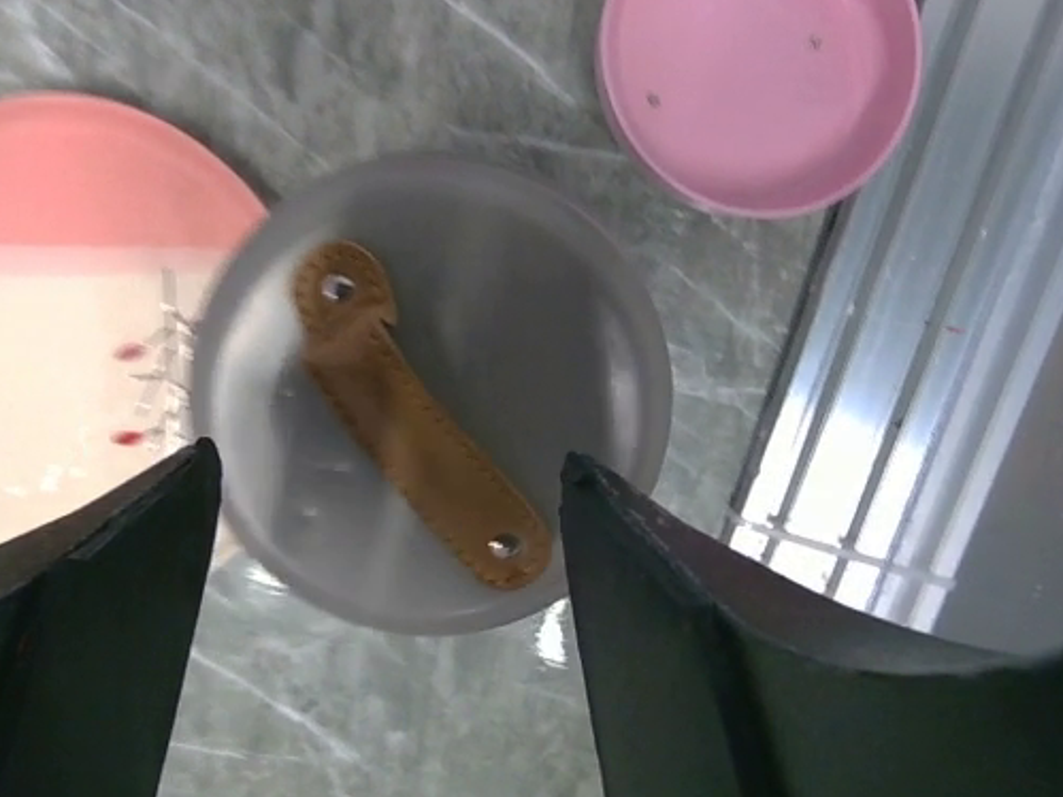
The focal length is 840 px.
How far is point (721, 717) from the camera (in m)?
0.070
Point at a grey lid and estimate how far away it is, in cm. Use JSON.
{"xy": [531, 329], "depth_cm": 16.9}
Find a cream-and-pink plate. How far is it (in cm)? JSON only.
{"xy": [20, 271], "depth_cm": 33.9}
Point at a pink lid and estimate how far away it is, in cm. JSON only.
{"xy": [761, 26], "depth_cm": 30.1}
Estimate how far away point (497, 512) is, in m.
0.171
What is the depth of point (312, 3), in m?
0.319
